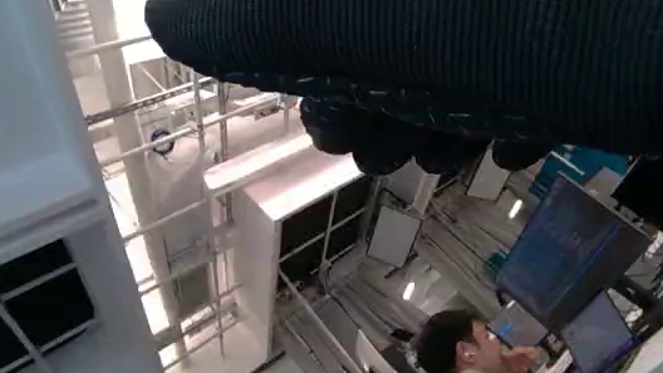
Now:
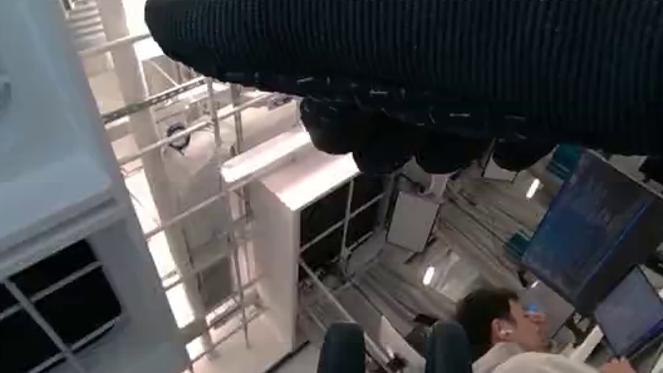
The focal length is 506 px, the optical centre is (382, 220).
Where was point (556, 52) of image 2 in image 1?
on the gripper
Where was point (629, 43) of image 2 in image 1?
on the gripper
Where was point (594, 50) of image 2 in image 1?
on the gripper
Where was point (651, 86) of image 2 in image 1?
on the gripper
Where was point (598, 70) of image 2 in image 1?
on the gripper
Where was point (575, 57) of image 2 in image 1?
on the gripper
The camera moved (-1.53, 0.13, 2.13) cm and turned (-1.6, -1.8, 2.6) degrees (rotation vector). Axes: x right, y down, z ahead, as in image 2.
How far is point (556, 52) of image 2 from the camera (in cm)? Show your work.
In image 1: it moves with the camera, so can't triangulate
Depth by eye ≈ 6.8 cm
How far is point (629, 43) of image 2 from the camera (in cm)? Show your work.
In image 1: it moves with the camera, so can't triangulate
Depth by eye ≈ 6.3 cm
